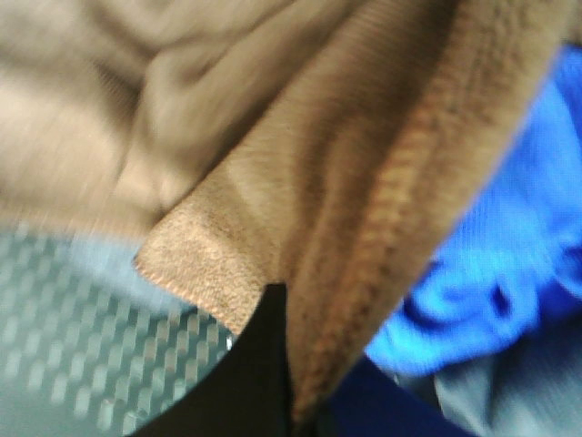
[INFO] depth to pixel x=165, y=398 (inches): 7.7
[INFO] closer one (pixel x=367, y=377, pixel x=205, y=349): pixel x=367, y=377
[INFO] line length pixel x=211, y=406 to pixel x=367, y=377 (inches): 1.0
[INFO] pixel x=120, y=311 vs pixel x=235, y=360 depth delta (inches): 5.1
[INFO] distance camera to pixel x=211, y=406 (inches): 2.6
